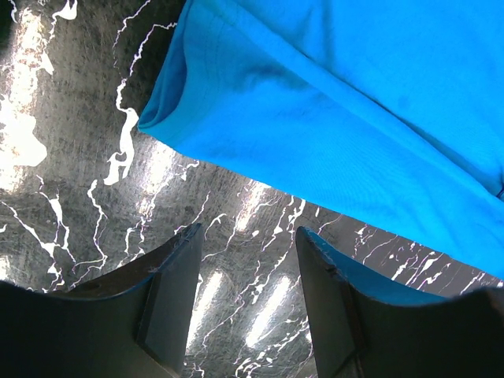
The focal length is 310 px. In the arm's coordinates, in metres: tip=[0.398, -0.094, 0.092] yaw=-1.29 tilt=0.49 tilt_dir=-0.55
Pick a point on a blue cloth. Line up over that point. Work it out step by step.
Blue cloth: pixel (361, 106)
Going straight down, the gripper lands at: (208, 163)
Gap right in the image ≈ 0.111 m
Gap up in the image ≈ 0.034 m
Image right, in the arm's axes = (cos(yaw), sin(yaw)) = (cos(-1.29), sin(-1.29)) = (0.277, -0.961)
Image up, in the arm's axes = (-sin(yaw), cos(yaw)) = (0.961, 0.277)
Move = gap right × image right + gap up × image up = 0.111 × (0.277, -0.961) + 0.034 × (0.961, 0.277) = (0.063, -0.097) m
Goal = tip + move = (0.398, -0.094) + (0.063, -0.097) = (0.461, -0.191) m
Distance to move = √(0.063² + (-0.097)²) = 0.116 m
Lined up before moving (within 0.02 m)? 0.116 ≥ 0.02, so no
